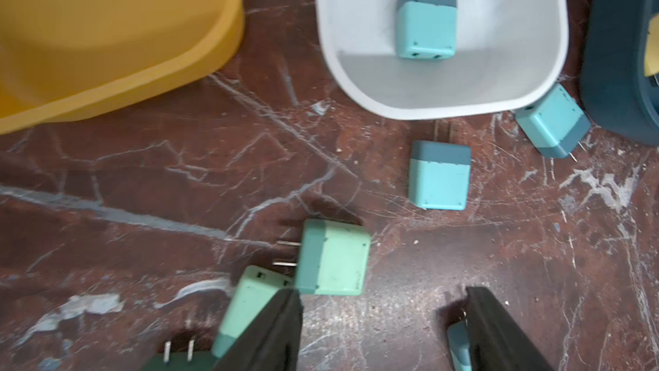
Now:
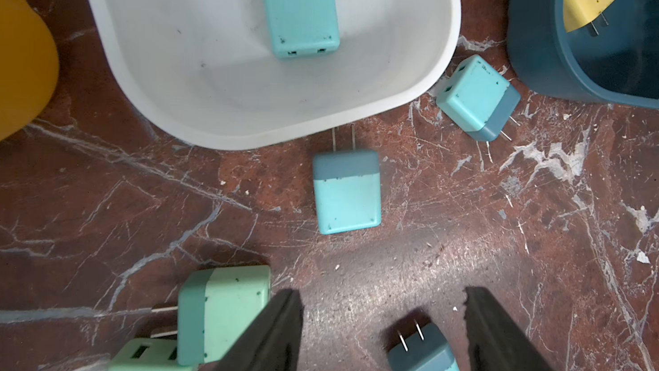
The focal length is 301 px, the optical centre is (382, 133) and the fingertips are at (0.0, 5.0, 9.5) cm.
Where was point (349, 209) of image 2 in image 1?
[443, 191]
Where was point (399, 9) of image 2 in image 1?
[501, 34]
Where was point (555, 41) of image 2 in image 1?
[632, 82]
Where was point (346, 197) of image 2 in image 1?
[442, 179]
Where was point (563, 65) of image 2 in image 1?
[637, 103]
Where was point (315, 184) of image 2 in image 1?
[419, 164]
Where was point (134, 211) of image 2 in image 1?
[269, 159]
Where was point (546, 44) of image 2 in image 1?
[622, 83]
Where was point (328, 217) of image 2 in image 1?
[425, 194]
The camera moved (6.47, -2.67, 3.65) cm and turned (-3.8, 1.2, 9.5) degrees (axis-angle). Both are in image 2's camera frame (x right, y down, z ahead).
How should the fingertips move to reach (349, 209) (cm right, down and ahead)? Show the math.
Match in image 1: (443, 191)
Lens distortion: small
Without the rotation = (443, 191) rotated by (3.8, -1.2, -9.5) degrees = (443, 160)
Shift in x = 443 - 349 = 94 px
Pixels from centre = 443 - 382 = 61 px
Depth = (focal length * move right - pixels from centre * move ahead) / shift = (301 * 6.47 - 61 * 3.65) / 94 = (1947.47 - 222.65) / 94 = 1724.82 / 94 = 18.3 cm
Right of the camera: about -2.0 cm
Down from the camera: about 4.4 cm
Offset = (right, down, depth) - fingertips = (-2.0, 4.4, 18.3) - (0.0, 5.0, 9.5) = (-2.0, -0.6, 8.8) cm
Would the fingertips close on that exact spot? no
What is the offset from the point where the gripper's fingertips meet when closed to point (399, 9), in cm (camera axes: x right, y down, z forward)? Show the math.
Match in image 1: (501, 34)
Lens distortion: small
Without the rotation = (501, 34) rotated by (3.8, -1.2, -9.5) degrees = (477, -6)
Shift in x = 477 - 399 = 78 px
Pixels from centre = 477 - 382 = 95 px
Depth = (focal length * move right - pixels from centre * move ahead) / shift = (301 * 6.47 - 95 * 3.65) / 78 = (1947.47 - 346.75) / 78 = 1600.72 / 78 = 20.5 cm
Right of the camera: about 1.2 cm
Down from the camera: about -7.9 cm
Offset = (right, down, depth) - fingertips = (1.2, -7.9, 20.5) - (0.0, 5.0, 9.5) = (1.2, -12.9, 11.0) cm
Would the fingertips close on that exact spot? no
